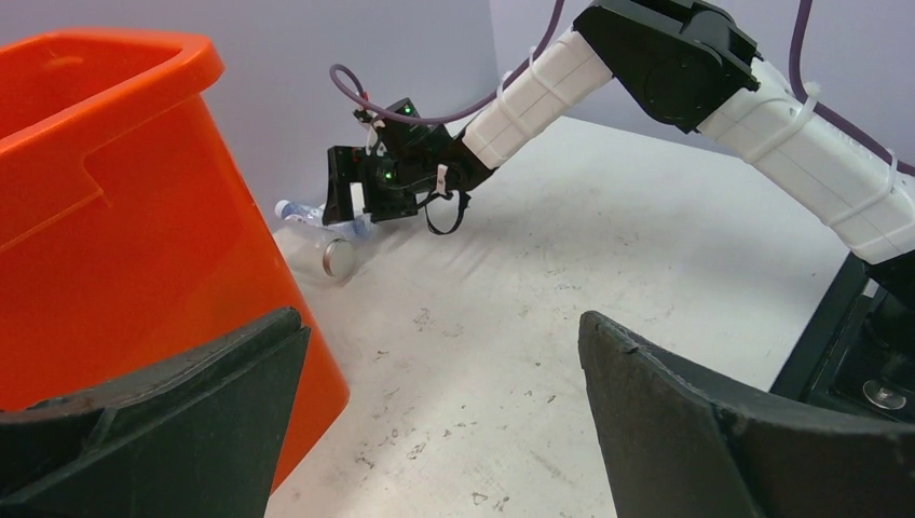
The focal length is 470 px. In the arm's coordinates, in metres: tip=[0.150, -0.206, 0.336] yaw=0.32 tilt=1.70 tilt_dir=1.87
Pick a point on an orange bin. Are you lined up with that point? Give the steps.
Orange bin: pixel (144, 267)
Where the gripper would land if it went straight down: below the picture
Gap right in the picture ≈ -0.204 m
Gap up in the picture ≈ 0.113 m
Picture right, in the arm's axes = (cos(yaw), sin(yaw)) = (cos(0.32), sin(0.32)) = (0.949, 0.315)
Picture up, in the arm's axes = (-sin(yaw), cos(yaw)) = (-0.315, 0.949)
Move = gap right × picture right + gap up × picture up = -0.204 × (0.949, 0.315) + 0.113 × (-0.315, 0.949) = (-0.229, 0.043) m
New position = tip + move = (0.150, -0.206) + (-0.229, 0.043) = (-0.079, -0.163) m
Length of the move = √((-0.229)² + 0.043²) = 0.233 m
Lined up (within 0.02 m)? 0.233 ≥ 0.02, so no
